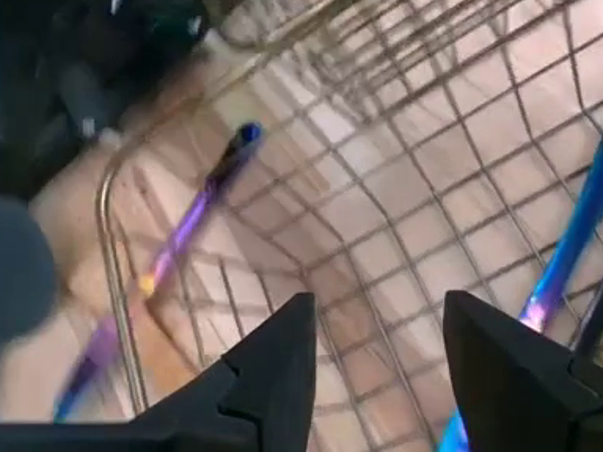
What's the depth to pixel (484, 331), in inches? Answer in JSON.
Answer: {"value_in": 3.2}
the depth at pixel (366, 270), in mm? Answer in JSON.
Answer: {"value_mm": 270}
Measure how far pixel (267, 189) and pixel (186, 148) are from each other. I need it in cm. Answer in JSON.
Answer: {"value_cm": 7.7}
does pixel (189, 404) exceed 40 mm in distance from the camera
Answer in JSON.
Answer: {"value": true}
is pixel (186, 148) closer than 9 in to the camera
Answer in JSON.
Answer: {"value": false}
